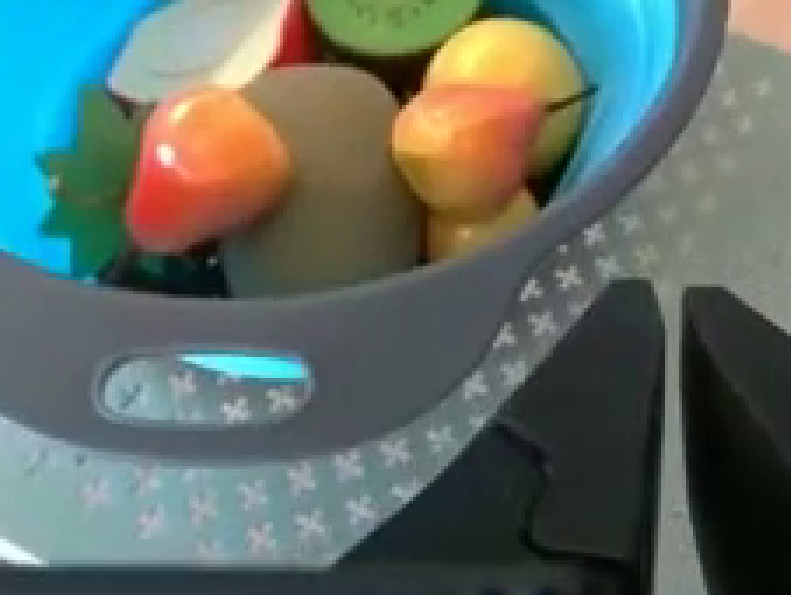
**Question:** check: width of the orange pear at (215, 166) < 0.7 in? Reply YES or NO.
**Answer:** NO

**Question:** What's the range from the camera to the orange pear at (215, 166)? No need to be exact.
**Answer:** 9 in

